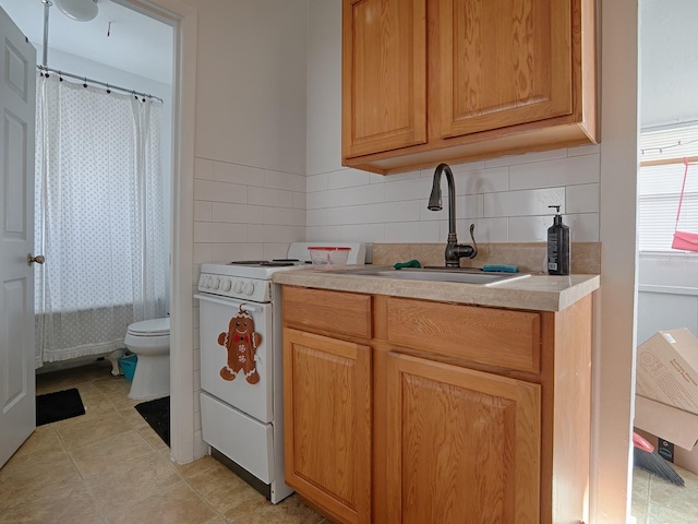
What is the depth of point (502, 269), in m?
1.48
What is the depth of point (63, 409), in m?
2.43
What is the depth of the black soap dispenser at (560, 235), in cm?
130.2
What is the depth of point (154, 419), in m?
2.32
